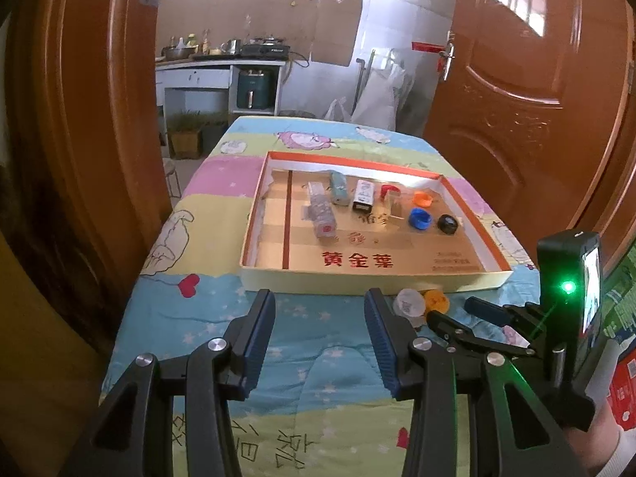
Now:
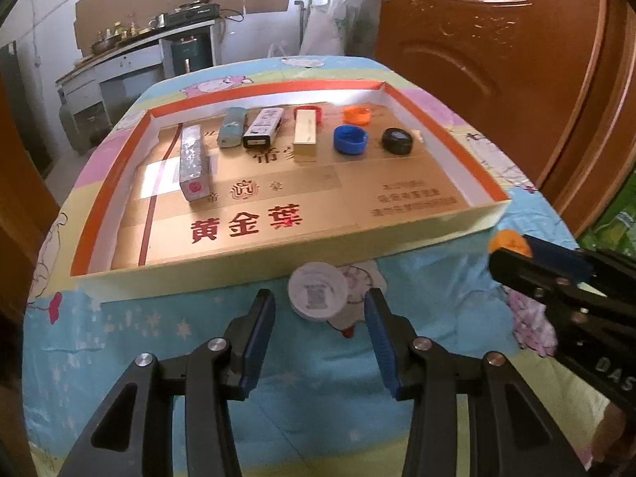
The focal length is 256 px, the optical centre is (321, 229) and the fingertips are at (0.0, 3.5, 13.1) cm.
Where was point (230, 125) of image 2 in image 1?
[341, 188]
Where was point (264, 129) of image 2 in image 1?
[366, 199]
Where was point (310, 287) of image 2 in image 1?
[401, 301]
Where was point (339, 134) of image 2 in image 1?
[414, 214]
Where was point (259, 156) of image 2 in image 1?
[362, 217]
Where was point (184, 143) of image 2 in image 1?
[313, 194]
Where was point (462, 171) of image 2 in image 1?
[485, 250]
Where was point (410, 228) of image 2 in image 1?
[453, 279]
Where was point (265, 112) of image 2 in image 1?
[362, 183]
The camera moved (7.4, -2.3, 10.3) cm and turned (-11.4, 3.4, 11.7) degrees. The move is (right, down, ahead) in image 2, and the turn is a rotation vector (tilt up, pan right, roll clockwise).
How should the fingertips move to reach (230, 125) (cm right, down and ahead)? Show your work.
In image 1: (341, 188)
Lens distortion: too large to triangulate
Depth by eye ≈ 21.8 cm
Right of the camera ≈ -8.7 cm
Down from the camera ≈ -10.0 cm
From the fingertips = (right, down, depth) - fingertips = (-8.7, -10.0, 21.8) - (0.0, 3.5, 13.1) = (-8.7, -13.5, 8.7) cm
Would the fingertips close on that exact spot? no
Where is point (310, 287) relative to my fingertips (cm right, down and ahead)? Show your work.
In image 1: (401, 301)
Lens distortion: too large to triangulate
Depth by eye ≈ 13.0 cm
Right of the camera = (x - centre x) * depth / focal length = (310 - 321) * 13.0 / 256 = -0.6 cm
Down from the camera = (y - centre y) * depth / focal length = (287 - 229) * 13.0 / 256 = 2.9 cm
From the fingertips = (right, down, depth) - fingertips = (-0.6, 2.9, 13.0) - (0.0, 3.5, 13.1) = (-0.6, -0.6, -0.1) cm
Would the fingertips close on that exact spot? yes
